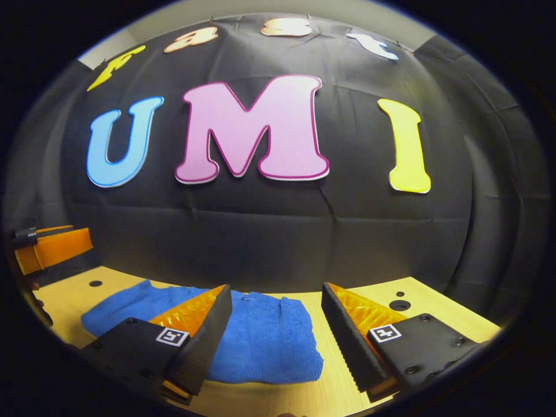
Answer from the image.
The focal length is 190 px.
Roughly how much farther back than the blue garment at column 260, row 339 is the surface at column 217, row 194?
6.2 in
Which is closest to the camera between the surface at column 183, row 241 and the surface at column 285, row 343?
the surface at column 285, row 343
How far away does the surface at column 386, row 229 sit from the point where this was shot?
16.1 in
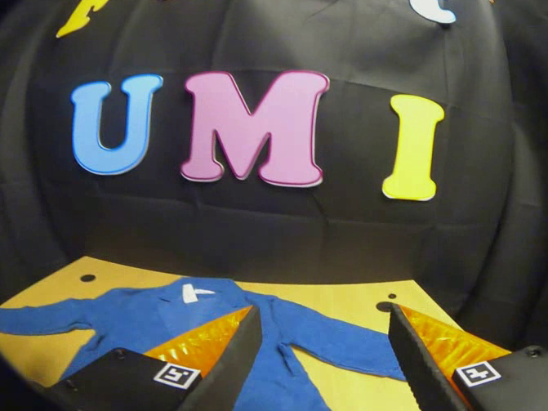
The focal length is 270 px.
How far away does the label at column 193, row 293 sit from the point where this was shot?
24.2 in
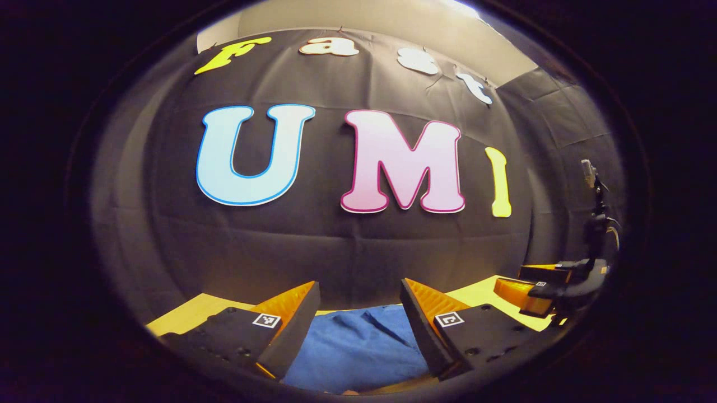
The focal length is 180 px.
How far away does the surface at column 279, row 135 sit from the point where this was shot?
14.9 in
